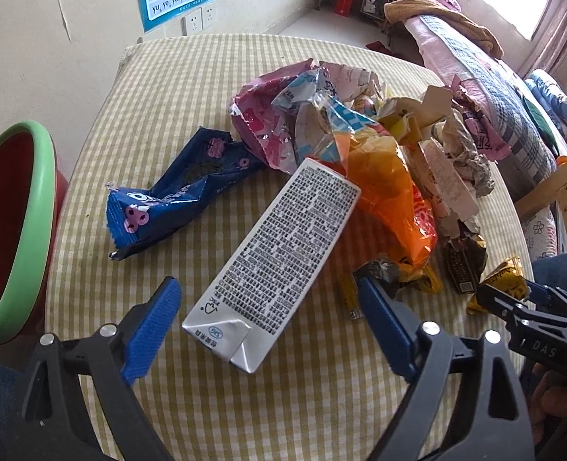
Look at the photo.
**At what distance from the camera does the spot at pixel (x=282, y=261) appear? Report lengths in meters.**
0.110

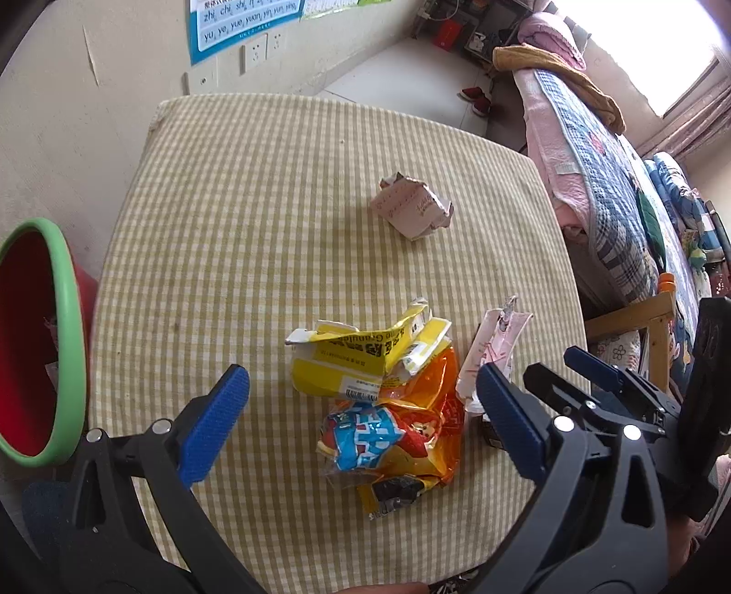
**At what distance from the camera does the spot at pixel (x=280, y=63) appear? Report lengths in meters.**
0.599

